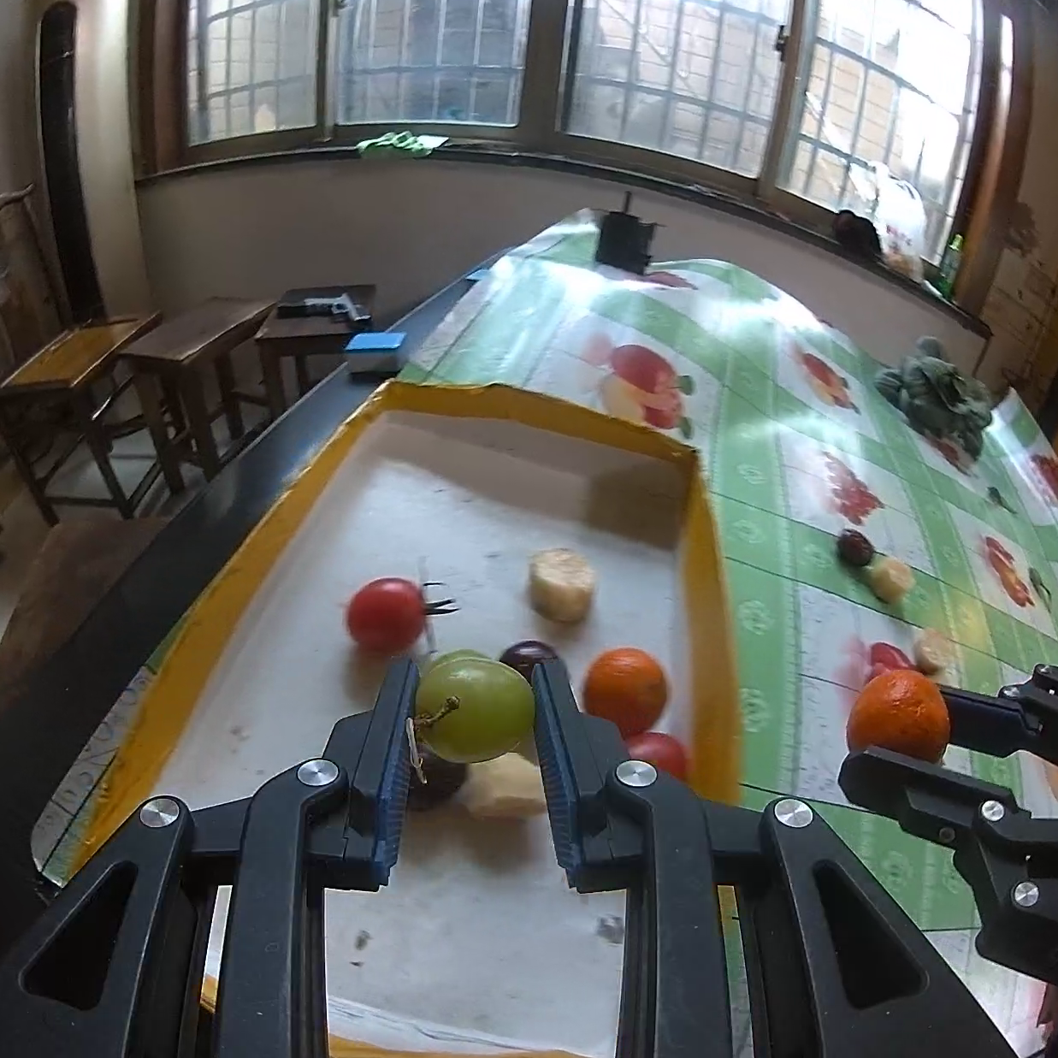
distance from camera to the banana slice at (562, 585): 22.8 cm
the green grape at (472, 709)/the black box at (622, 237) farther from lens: the black box
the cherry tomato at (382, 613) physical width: 3.6 cm
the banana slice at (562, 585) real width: 3.0 cm
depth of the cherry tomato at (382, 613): 19.8 cm
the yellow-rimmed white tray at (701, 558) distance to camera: 22.8 cm
